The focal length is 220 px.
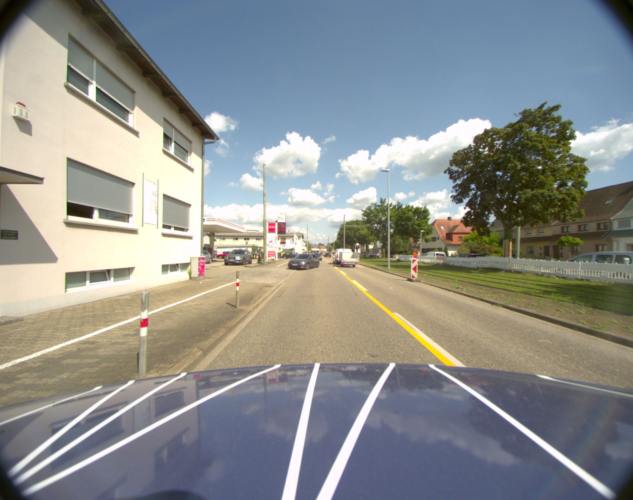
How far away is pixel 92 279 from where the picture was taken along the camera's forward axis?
615 centimetres

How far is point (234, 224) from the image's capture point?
28.5m

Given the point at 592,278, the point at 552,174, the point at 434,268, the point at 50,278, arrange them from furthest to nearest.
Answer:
the point at 434,268
the point at 552,174
the point at 592,278
the point at 50,278

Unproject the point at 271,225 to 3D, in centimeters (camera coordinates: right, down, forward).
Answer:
(-732, -422, 3536)

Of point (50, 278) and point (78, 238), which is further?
point (78, 238)

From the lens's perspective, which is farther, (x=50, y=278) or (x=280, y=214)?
(x=280, y=214)

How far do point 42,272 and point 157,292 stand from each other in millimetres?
3367

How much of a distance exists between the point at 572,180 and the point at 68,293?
25.8m

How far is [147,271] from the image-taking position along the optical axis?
7.81 m

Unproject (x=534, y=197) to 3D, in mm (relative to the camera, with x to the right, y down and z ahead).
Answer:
(14623, -3723, 14975)

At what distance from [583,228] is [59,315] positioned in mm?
45982

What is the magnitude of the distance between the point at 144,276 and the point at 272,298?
4.46 metres

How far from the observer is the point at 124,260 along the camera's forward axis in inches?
271

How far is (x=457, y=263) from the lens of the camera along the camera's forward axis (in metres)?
23.3

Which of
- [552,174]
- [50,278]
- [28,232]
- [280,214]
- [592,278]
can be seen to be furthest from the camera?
[280,214]

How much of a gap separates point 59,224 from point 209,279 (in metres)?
7.27

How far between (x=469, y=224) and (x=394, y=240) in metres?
45.6

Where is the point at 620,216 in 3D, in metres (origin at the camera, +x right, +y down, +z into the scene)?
(33.28, -3.97, 24.40)

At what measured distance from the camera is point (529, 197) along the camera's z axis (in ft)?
49.6

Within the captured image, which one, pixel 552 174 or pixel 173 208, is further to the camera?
pixel 552 174

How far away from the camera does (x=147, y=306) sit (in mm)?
6178

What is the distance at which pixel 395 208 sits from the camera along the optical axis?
52.0 metres

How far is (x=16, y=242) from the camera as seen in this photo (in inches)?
174
